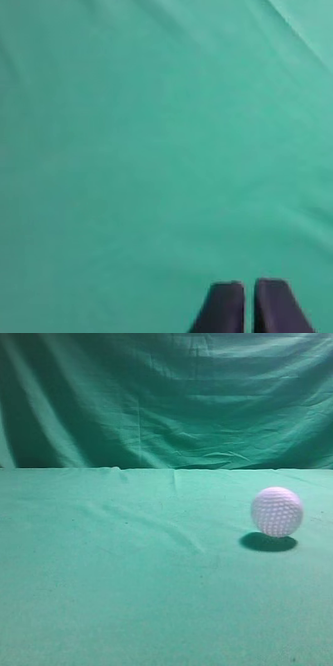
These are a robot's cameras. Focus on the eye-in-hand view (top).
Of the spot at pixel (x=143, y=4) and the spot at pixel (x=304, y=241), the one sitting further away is the spot at pixel (x=143, y=4).
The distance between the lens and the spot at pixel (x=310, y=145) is 45.1 centimetres.
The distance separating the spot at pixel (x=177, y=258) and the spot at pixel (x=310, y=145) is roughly 13.2 centimetres.
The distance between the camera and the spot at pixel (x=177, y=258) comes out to 41.3 centimetres.
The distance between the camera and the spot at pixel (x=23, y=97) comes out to 50.7 centimetres.
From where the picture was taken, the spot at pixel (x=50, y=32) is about 54.6 centimetres away.
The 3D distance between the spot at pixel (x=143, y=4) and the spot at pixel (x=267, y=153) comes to 19.3 centimetres.
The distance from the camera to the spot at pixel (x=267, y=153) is 45.1 centimetres.
